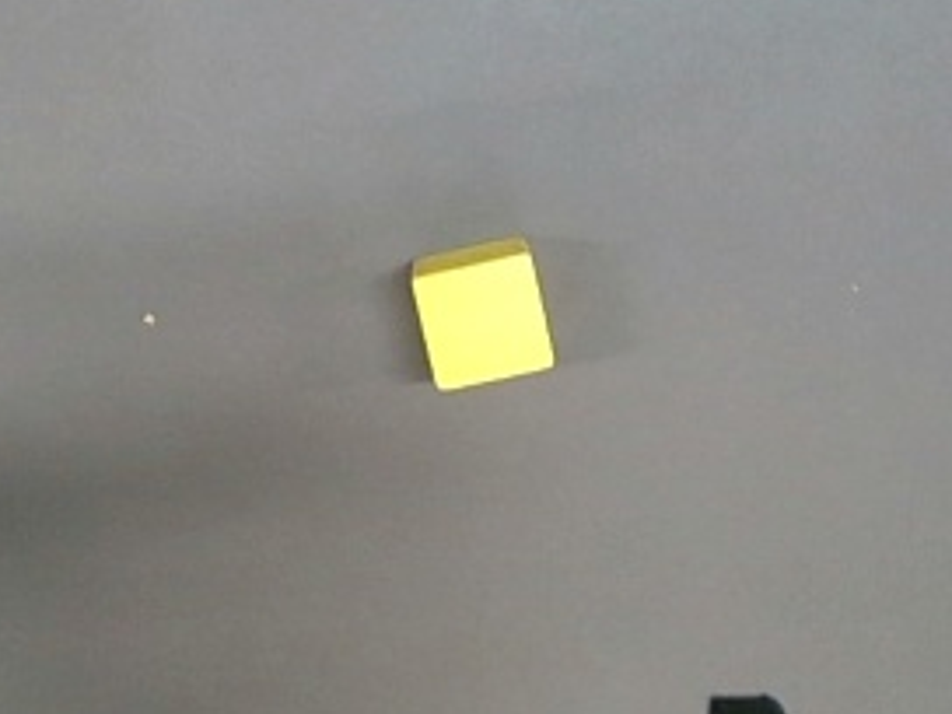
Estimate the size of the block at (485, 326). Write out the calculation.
True span ≈ 5.5 cm
Edge pixels: (468, 250), (497, 380)
Span in the image = √((497 - 468)² + (380 - 250)²) = 133 px
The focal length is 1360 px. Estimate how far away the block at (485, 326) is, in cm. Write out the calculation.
Distance from the camera = focal length · true span / span in the image = 1360 · 5.5 / 133 = 56.2 cm
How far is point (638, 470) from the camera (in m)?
0.61
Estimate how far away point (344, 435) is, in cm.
61.2
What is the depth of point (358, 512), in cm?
61.7
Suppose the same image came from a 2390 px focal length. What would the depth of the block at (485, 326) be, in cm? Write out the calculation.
Distance from the camera = focal length · true span / span in the image = 2390 · 5.5 / 133 = 98.8 cm
